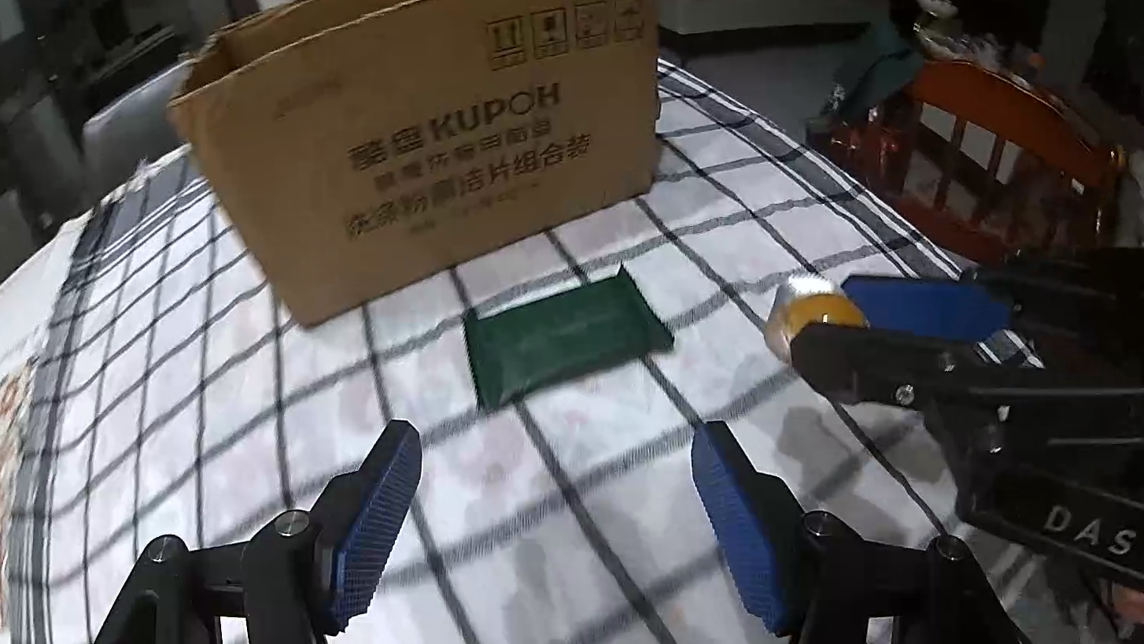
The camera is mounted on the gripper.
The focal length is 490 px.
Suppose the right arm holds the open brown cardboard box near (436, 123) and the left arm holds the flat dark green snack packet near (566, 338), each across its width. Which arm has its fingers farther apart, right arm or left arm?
right arm

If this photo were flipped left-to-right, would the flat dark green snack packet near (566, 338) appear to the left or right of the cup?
right

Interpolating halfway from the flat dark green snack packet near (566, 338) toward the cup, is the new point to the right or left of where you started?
right

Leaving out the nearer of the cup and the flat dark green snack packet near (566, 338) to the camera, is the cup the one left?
no

